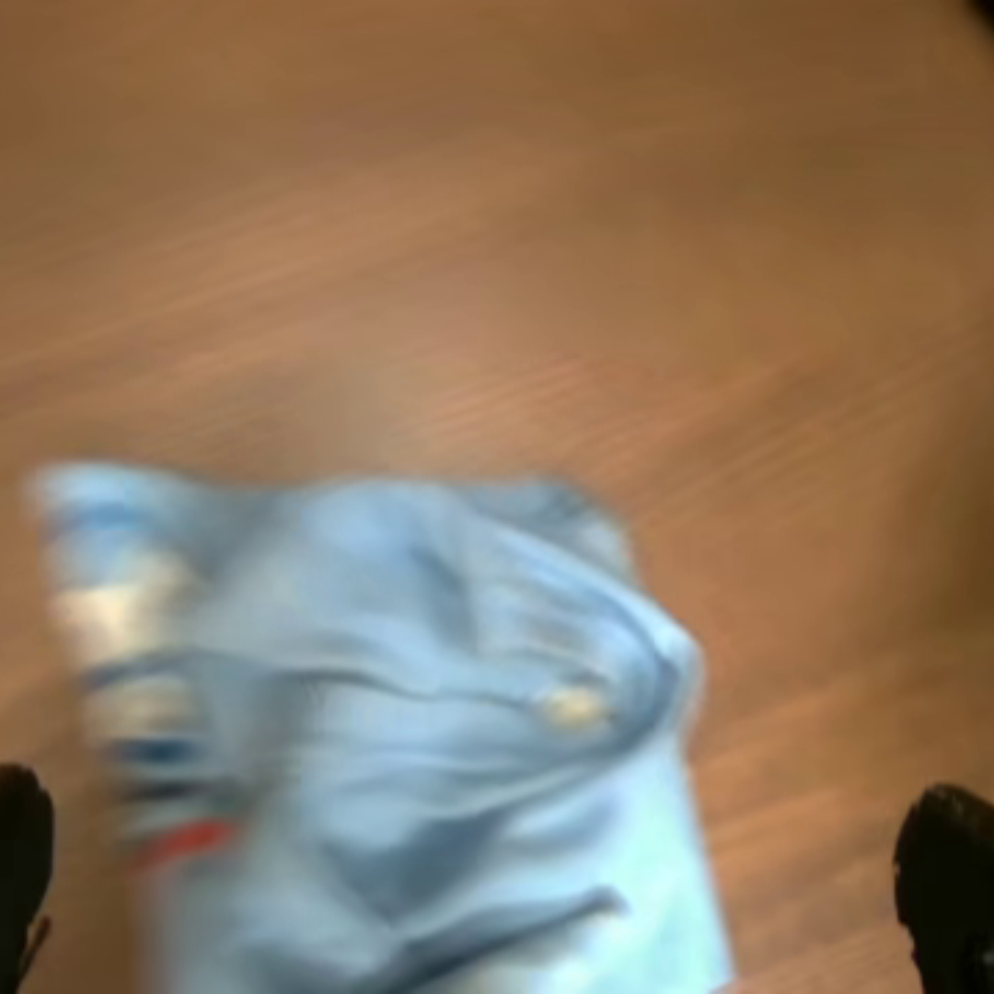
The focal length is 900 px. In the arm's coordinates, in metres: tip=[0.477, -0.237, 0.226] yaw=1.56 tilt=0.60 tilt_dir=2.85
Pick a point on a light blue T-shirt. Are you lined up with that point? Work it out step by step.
Light blue T-shirt: pixel (387, 672)
Spot straight below the gripper: (367, 678)
Error right in the picture ≈ 0.006 m
Error up in the picture ≈ 0.002 m
Picture right, in the arm's axes = (cos(yaw), sin(yaw)) = (cos(1.56), sin(1.56)) = (0.011, 1.000)
Picture up, in the arm's axes = (-sin(yaw), cos(yaw)) = (-1.000, 0.011)
Move = error right * picture right + error up * picture up = 0.006 * (0.011, 1.000) + 0.002 * (-1.000, 0.011) = (-0.002, 0.006) m
Goal = tip + move = (0.477, -0.237) + (-0.002, 0.006) = (0.475, -0.231) m
Distance to move = sqrt((-0.002)^2 + 0.006^2) = 0.006 m
Lined up (within 0.02 m)? 0.006 < 0.02, so yes
